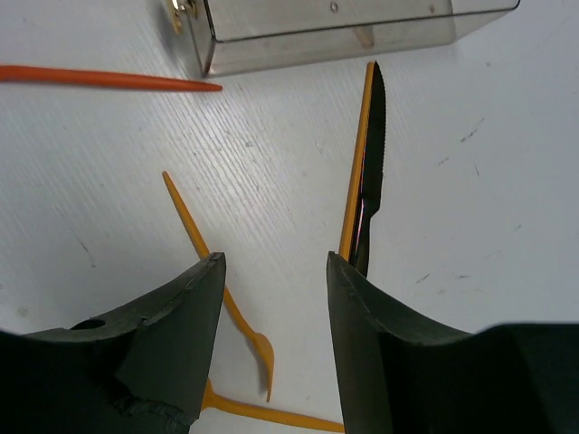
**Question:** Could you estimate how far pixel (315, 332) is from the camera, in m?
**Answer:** 0.279

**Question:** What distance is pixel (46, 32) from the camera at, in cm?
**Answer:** 21.2

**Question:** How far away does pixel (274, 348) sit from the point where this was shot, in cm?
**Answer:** 26.9

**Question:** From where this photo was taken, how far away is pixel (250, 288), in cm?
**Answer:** 26.0

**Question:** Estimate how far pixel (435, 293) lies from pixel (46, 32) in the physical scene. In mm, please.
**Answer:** 345

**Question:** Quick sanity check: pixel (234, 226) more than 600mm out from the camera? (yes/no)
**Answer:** no

